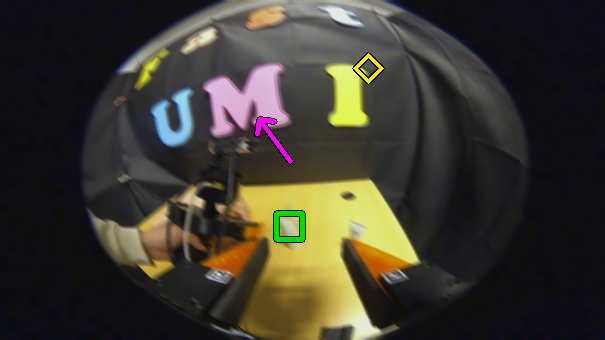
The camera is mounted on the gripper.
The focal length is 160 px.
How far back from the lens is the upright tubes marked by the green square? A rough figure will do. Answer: 0.33 m.
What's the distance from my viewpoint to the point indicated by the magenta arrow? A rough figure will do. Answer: 0.54 m.
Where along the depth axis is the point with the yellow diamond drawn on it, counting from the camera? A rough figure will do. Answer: 0.45 m.
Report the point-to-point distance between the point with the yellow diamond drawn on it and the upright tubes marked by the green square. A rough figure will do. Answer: 0.73 m.
